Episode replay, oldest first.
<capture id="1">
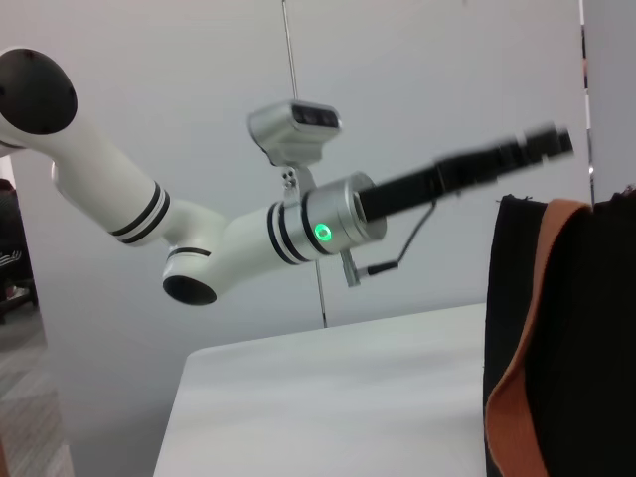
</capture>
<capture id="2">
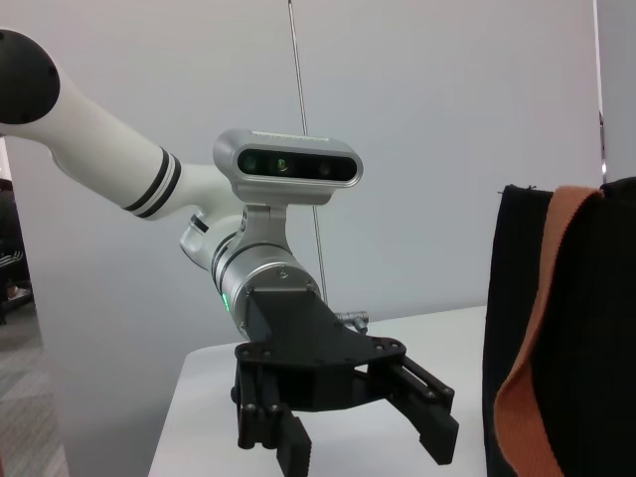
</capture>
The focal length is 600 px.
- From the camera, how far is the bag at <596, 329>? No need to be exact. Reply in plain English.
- The bag at <596, 329> appears at a camera distance of 29 cm.
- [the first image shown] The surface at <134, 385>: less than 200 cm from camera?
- Yep.
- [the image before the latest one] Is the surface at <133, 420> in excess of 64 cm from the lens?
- Yep.
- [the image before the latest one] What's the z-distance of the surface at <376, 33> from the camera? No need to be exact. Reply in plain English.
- The surface at <376, 33> sits 83 cm from the camera.
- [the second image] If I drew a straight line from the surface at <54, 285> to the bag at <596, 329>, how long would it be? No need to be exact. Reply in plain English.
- The actual distance between the surface at <54, 285> and the bag at <596, 329> is close to 73 cm.
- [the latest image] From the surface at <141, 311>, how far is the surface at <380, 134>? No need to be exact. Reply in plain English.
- The actual distance between the surface at <141, 311> and the surface at <380, 134> is close to 41 cm.
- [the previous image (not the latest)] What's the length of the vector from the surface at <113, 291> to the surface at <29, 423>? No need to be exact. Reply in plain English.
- The real-world distance between the surface at <113, 291> and the surface at <29, 423> is approximately 146 cm.
